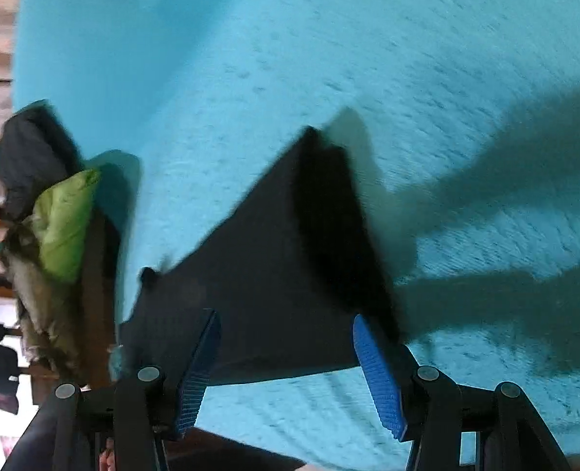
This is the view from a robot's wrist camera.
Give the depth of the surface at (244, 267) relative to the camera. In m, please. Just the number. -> 0.217
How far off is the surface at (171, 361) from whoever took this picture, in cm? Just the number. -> 8.2
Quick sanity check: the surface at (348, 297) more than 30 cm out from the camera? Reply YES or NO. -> NO
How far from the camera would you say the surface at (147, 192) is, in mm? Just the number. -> 575
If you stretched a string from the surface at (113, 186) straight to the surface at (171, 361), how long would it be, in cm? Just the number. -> 91.7
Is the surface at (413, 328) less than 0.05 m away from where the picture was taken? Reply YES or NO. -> NO
